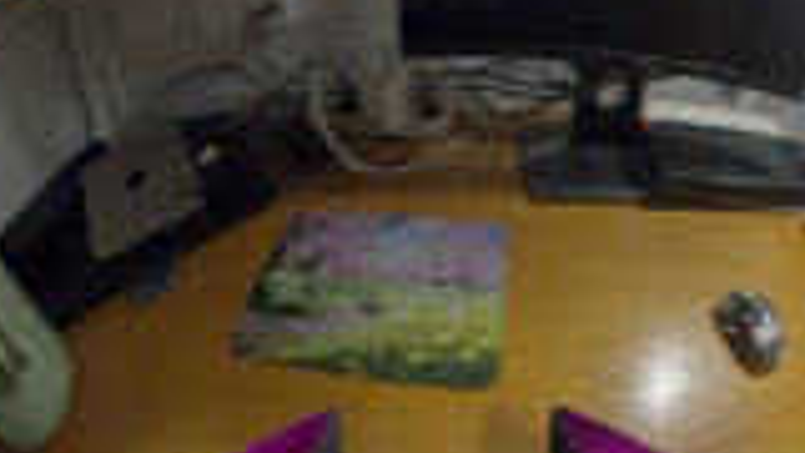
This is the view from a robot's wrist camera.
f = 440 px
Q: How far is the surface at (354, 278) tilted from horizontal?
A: 1 deg
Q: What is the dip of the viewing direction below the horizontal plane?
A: 41 deg
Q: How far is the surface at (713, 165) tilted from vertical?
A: 76 deg
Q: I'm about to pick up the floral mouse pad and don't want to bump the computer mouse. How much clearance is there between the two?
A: 23.5 centimetres
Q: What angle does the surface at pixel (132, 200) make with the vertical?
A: 83 deg
